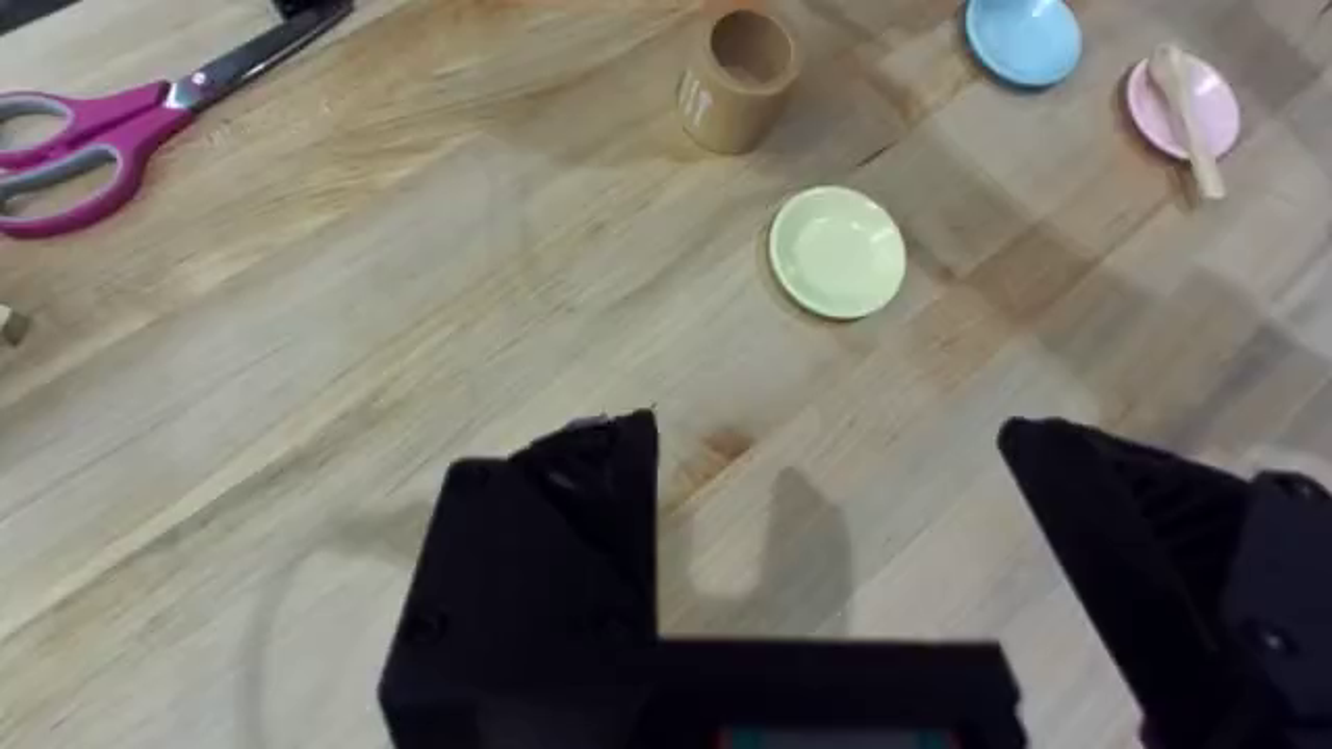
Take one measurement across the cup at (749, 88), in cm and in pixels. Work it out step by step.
Actual span ≈ 5.4 cm
Edge pixels: (692, 59), (783, 105)
Span in pixels = √((783 − 692)² + (105 − 59)²) = 102 px
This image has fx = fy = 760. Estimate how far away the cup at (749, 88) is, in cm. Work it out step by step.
Depth = focal length × actual span / span in pixels = 760 × 5.4 / 102 = 40.2 cm
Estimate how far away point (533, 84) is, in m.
0.433
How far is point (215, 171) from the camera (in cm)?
39.0
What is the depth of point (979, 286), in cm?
44.7
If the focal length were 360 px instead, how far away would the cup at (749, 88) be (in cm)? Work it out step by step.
Depth = focal length × actual span / span in pixels = 360 × 5.4 / 102 = 19.1 cm
